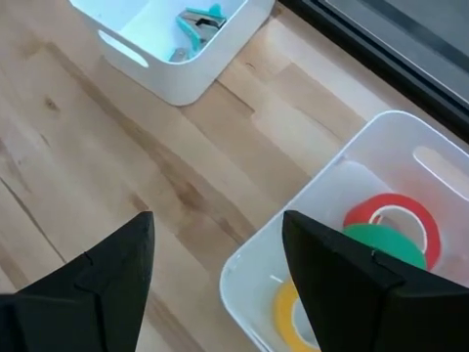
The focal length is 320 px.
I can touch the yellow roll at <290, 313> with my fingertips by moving 62 mm right, 128 mm down and 94 mm forward.
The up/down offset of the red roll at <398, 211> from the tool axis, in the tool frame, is 53 mm down.
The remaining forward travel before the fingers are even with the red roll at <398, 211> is 118 mm.
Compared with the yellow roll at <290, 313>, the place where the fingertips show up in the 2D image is higher.
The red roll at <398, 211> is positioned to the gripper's right.
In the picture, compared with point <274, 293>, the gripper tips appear higher.
